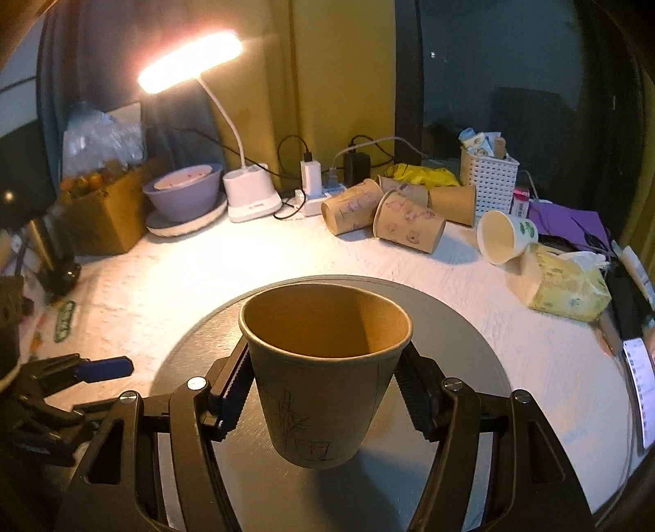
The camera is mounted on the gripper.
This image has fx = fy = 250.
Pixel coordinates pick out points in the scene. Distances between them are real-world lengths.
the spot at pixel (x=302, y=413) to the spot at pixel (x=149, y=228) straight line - 45.1 centimeters.
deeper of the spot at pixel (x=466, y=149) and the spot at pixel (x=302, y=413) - The spot at pixel (x=466, y=149).
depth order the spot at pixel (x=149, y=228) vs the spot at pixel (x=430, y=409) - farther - The spot at pixel (x=149, y=228).
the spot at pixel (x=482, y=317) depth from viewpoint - 22.2 centimeters.
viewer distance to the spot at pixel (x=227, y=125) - 39.0 centimeters.
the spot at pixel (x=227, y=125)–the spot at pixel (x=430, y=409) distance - 49.6 centimeters.
